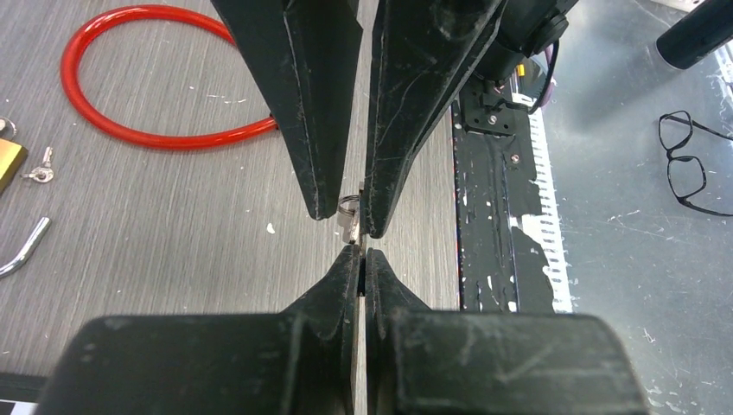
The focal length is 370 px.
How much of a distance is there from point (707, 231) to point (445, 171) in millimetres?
372

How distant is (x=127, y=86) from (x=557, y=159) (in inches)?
19.34

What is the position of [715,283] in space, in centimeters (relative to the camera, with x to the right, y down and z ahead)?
(43.2, 9.2, 45.9)

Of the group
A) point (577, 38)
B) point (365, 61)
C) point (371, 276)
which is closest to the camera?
point (371, 276)

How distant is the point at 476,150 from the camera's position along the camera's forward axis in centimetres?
44.2

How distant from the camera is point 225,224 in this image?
34.2 cm

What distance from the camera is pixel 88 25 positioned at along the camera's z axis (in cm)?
36.6

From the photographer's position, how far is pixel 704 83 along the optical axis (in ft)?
1.980

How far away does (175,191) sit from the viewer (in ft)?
1.118

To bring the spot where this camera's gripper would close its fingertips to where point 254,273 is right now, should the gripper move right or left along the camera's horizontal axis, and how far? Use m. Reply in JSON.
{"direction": "left", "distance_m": 0.097}

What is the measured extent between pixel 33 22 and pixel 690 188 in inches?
31.45

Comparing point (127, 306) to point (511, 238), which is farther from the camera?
point (511, 238)

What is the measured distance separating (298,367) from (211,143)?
35.6 centimetres

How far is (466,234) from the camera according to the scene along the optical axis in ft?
1.311

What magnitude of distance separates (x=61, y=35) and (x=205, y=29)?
133 mm

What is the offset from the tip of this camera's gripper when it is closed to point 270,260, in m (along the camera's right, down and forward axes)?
(-0.084, 0.029, 0.191)

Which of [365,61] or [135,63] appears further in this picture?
[365,61]

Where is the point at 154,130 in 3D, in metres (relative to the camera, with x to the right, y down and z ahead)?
(-0.204, -0.074, 0.356)

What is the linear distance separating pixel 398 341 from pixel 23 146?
1.378 ft

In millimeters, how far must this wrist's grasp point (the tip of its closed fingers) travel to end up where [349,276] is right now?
41

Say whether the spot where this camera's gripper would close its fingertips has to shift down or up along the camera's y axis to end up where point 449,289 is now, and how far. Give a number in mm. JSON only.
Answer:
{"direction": "down", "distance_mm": 62}

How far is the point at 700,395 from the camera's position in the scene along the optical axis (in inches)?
15.65

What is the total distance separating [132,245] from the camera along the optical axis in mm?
316

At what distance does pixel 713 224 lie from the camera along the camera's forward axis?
49.3cm

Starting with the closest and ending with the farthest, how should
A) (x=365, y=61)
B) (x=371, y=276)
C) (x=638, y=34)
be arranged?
(x=371, y=276) < (x=365, y=61) < (x=638, y=34)

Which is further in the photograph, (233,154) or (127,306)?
(233,154)

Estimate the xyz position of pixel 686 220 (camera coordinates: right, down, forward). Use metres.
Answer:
(0.420, 0.015, 0.485)
